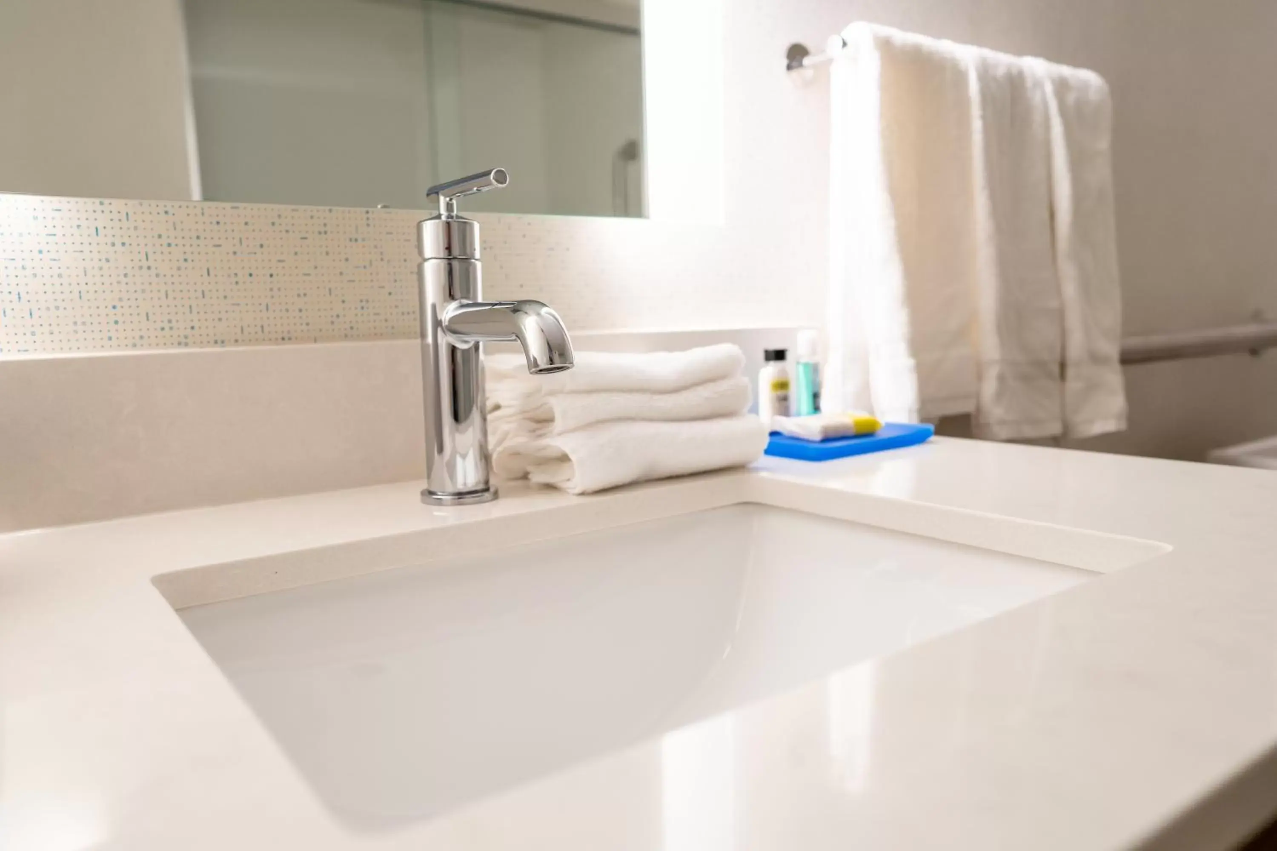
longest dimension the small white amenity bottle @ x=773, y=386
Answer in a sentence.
Measured along its longest side, the small white amenity bottle @ x=773, y=386 is about 6.6 cm.
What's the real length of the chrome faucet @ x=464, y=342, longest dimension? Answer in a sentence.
Judging from the image, the chrome faucet @ x=464, y=342 is about 21.7 cm long.
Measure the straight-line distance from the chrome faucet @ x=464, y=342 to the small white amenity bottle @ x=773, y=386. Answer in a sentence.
The segment joining the chrome faucet @ x=464, y=342 and the small white amenity bottle @ x=773, y=386 has a length of 32.2 cm.
